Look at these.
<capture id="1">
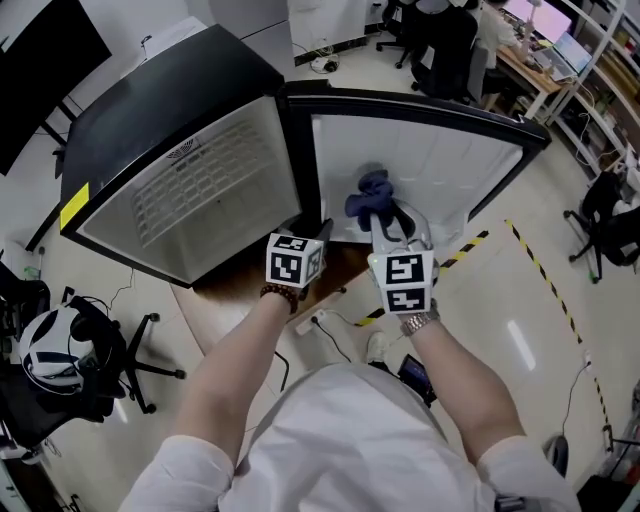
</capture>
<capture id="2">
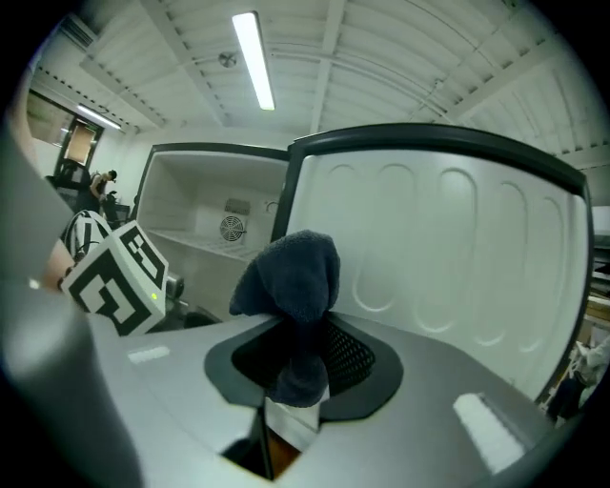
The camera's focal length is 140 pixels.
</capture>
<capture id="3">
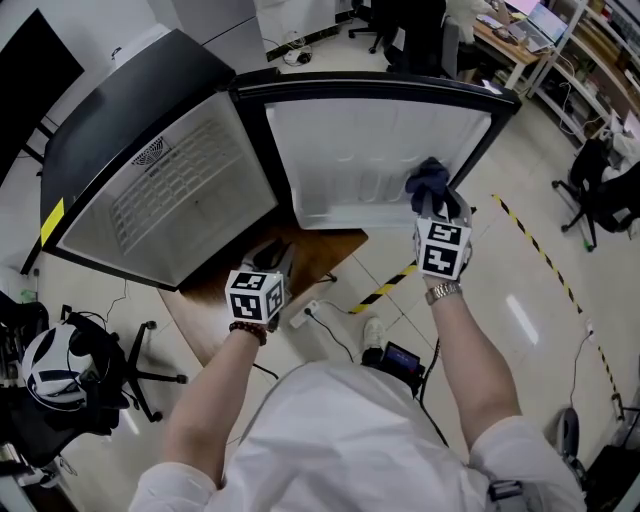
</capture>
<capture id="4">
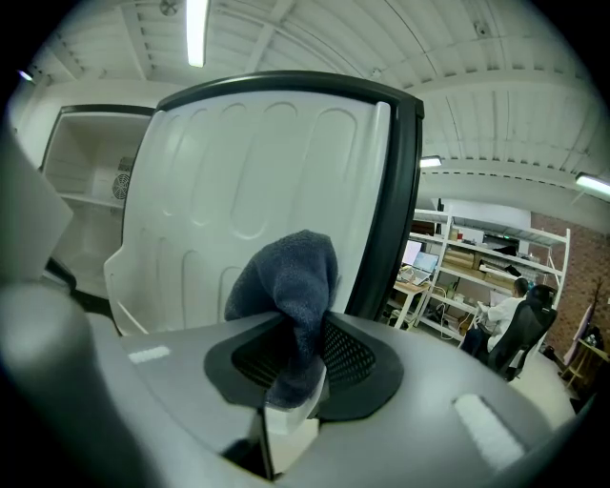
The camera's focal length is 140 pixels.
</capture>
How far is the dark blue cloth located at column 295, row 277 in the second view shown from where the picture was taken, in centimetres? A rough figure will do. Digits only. 9
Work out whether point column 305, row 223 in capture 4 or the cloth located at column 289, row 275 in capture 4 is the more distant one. point column 305, row 223 in capture 4
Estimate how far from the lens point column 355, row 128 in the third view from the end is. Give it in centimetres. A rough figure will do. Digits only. 14
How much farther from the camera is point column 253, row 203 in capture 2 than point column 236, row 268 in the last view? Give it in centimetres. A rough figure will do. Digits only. 31
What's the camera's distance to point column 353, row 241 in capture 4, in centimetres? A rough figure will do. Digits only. 11
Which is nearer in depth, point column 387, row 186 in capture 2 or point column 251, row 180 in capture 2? point column 387, row 186 in capture 2
